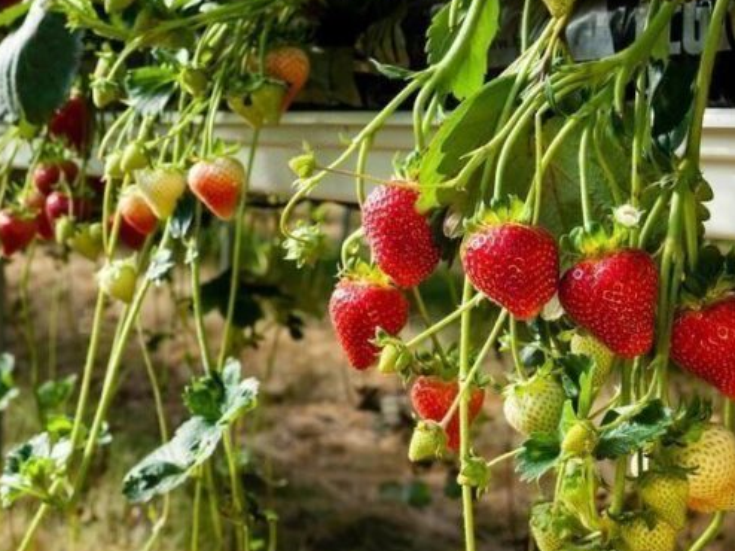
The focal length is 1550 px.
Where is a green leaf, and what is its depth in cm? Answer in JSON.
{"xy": [461, 136], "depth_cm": 62.6}
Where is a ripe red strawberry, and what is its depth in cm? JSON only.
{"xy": [615, 300], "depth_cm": 53.9}
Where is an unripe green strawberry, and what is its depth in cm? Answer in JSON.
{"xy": [713, 471], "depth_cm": 53.6}
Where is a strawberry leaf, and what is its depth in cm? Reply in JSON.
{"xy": [33, 67], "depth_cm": 92.9}
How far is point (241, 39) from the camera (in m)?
0.897
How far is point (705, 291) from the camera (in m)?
0.559
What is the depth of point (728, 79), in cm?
72.8
